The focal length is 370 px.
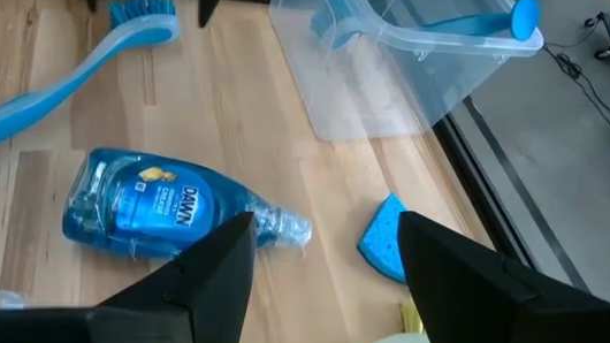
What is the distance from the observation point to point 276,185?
334 millimetres

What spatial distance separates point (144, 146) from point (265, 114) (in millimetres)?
121

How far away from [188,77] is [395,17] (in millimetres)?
290

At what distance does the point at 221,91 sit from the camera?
372 millimetres

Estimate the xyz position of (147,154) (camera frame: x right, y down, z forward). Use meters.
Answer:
(-0.114, -0.012, 0.267)

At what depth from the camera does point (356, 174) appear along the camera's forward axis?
373 millimetres

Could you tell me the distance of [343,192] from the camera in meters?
0.355

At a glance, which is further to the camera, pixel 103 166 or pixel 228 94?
pixel 228 94

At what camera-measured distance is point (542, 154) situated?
2.069m

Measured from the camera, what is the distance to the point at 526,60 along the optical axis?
8.545 feet

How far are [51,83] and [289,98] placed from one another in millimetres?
220

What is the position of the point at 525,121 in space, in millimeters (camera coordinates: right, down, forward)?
(1293, -295, 2200)

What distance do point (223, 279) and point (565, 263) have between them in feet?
6.631

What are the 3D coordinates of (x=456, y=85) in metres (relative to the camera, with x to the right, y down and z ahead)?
(0.145, -0.083, 0.360)

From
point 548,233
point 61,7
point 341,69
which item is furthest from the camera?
point 548,233

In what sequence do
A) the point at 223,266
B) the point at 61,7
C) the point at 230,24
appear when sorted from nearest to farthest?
the point at 223,266, the point at 61,7, the point at 230,24

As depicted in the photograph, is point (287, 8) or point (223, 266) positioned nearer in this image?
point (223, 266)

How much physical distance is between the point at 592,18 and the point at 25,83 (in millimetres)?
4388

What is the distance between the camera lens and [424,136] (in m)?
0.439

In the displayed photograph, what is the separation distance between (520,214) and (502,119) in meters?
0.636

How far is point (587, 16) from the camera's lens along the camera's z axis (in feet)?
11.084

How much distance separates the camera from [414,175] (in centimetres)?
40.0

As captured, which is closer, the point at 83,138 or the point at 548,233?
the point at 83,138
